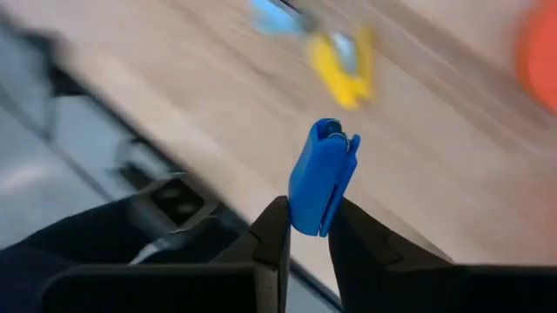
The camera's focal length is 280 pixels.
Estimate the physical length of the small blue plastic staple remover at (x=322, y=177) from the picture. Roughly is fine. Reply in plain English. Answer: About 4 cm.
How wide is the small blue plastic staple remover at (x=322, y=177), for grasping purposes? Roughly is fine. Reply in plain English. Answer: I'd estimate 2 cm.
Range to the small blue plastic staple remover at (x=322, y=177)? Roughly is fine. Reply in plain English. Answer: I'd estimate 9 cm.
